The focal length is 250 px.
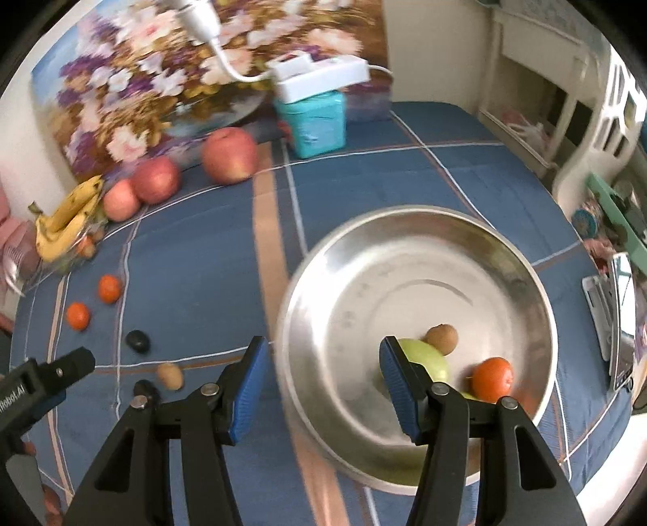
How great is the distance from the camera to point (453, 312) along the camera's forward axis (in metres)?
0.192

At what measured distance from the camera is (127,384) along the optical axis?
183mm

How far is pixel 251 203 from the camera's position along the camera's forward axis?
0.265m

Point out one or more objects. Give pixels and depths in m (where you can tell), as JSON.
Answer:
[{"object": "pale green fruit", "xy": [425, 358]}, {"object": "steel bowl", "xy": [404, 251], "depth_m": 0.218}]

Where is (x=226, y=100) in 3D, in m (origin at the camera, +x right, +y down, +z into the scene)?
(-0.140, -0.257, 0.273)

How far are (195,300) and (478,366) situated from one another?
256mm

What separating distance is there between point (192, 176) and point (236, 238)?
18.2cm

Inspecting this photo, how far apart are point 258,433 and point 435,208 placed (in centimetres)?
24.3

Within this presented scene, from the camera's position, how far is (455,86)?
34.7 cm

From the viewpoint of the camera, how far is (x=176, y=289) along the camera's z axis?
9.02 inches

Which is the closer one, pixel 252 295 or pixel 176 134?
pixel 252 295

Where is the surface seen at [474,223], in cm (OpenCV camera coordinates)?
(13.9, -4.9, 19.2)

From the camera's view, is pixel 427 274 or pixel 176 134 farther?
pixel 176 134

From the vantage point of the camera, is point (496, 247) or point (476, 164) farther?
point (476, 164)

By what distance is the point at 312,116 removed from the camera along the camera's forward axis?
0.822 ft

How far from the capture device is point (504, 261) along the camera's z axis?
18.3cm

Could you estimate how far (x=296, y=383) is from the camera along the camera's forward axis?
0.507 ft

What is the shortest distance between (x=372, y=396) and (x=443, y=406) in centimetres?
11.7
